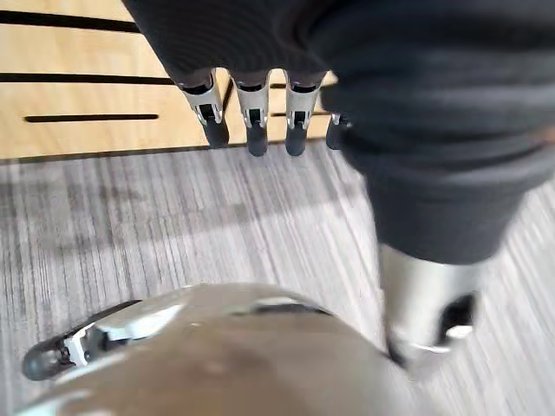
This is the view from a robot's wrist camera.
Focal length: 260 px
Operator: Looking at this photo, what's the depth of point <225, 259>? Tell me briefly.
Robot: 59.3 centimeters or so.
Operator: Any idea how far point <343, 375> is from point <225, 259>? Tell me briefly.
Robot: 49.0 centimeters
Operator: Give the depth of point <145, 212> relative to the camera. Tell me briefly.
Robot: 57.6 centimeters or so.
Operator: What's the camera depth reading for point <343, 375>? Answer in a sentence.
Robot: Point <343, 375> sits about 13.4 centimeters away.
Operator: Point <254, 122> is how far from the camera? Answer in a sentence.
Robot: I'd estimate 16.0 centimeters.
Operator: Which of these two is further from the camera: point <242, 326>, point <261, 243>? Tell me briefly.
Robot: Looks like point <261, 243>.
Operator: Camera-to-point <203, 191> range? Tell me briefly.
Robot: Approximately 63.5 centimeters.
